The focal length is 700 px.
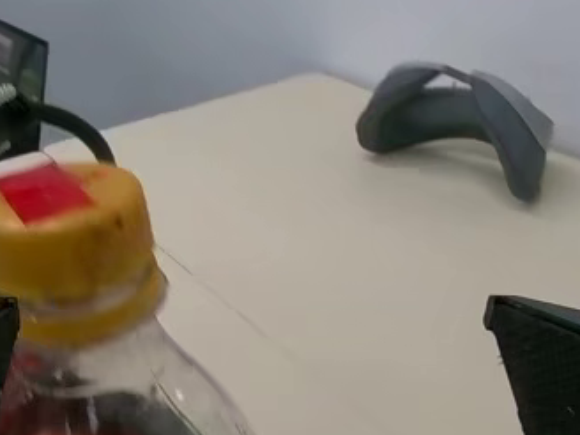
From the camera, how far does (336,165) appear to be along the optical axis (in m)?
0.653

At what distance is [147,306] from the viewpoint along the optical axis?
0.131 m

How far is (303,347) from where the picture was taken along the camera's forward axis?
16.76 inches

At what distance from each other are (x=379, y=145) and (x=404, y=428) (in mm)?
333

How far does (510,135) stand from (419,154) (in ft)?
0.382

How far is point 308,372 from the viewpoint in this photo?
0.406m

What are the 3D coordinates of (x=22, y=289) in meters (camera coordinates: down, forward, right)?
(0.014, 0.125, -0.050)

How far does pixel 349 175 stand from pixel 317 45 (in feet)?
0.917

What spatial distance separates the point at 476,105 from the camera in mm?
594

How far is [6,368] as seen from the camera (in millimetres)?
92

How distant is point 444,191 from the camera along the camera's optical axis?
0.607 m

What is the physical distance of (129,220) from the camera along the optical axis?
123 mm

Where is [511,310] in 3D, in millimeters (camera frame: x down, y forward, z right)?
(13, 103, 31)

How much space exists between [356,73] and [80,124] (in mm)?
642

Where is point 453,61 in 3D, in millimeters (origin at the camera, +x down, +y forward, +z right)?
(-155, 735, 161)

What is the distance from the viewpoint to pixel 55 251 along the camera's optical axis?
0.119 meters
